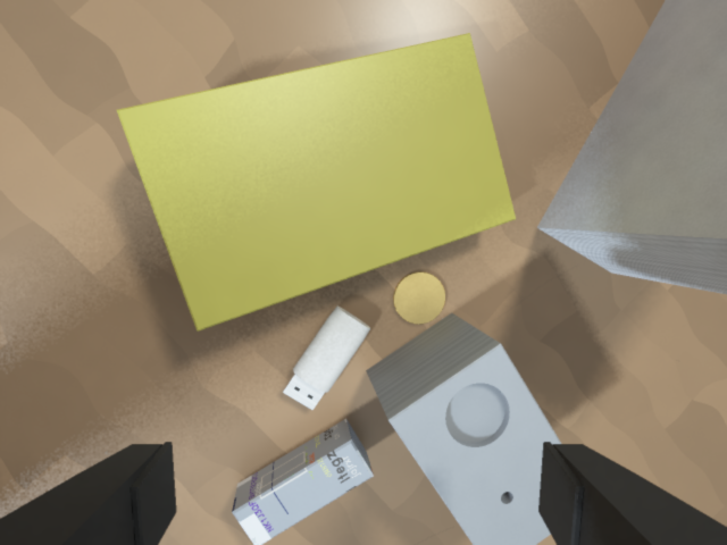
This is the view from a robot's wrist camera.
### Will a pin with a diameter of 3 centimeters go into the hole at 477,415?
no

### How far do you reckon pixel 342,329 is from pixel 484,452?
7 centimeters

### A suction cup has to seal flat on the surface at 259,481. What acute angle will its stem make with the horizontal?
0 degrees

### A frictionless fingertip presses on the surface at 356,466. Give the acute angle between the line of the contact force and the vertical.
1 degree

